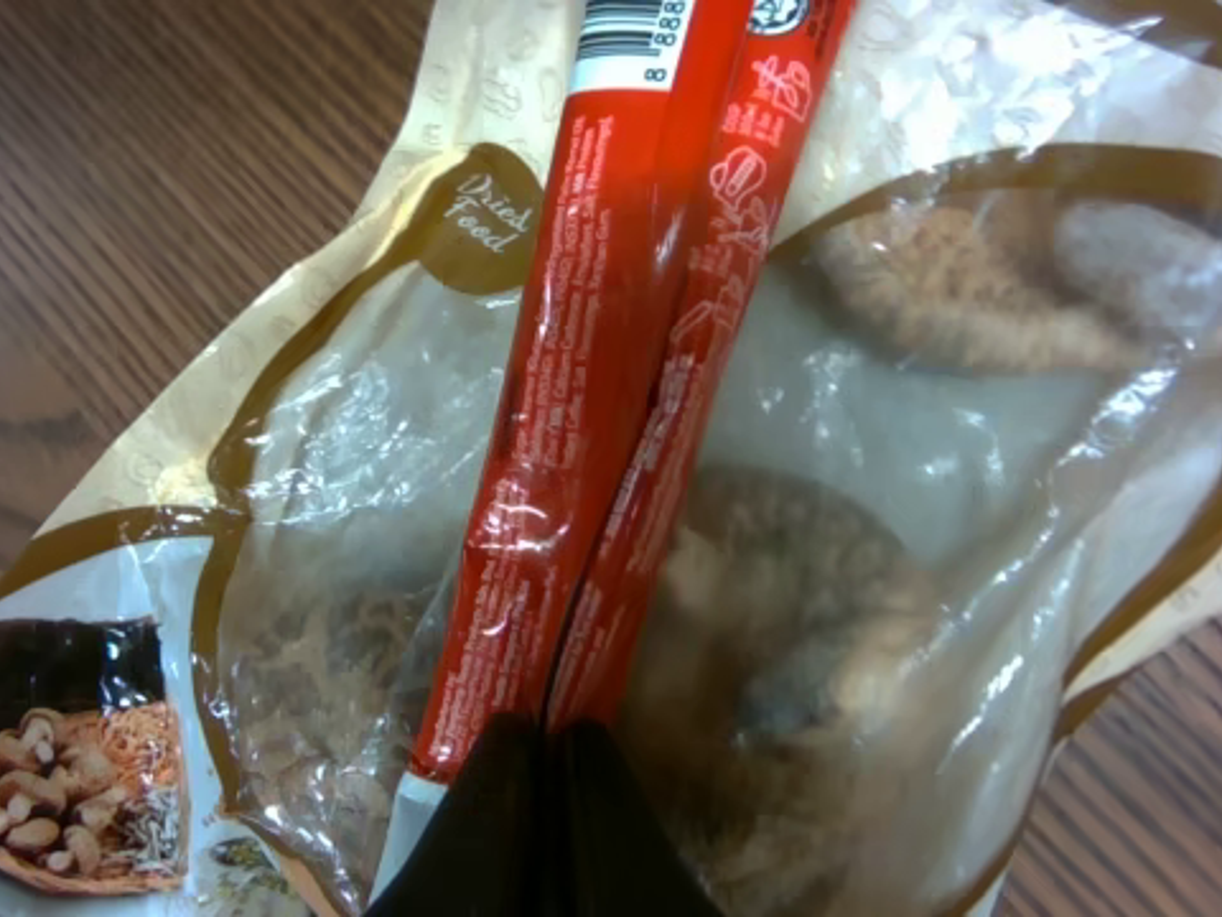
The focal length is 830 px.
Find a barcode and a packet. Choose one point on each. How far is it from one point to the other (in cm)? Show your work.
Barcode: pixel (630, 47), depth ≈ 9.2 cm
Packet: pixel (1037, 449), depth ≈ 10.4 cm
Offset in the image plane ≈ 6.9 cm
Depth offset = 10.4 - 9.2 = 1.2 cm
Total distance = √(offset in the image plane² + depth offset²) = √(6.9² + 1.2²) = 7.0 cm
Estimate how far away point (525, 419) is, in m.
0.095
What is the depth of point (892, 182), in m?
0.103
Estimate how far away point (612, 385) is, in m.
0.093
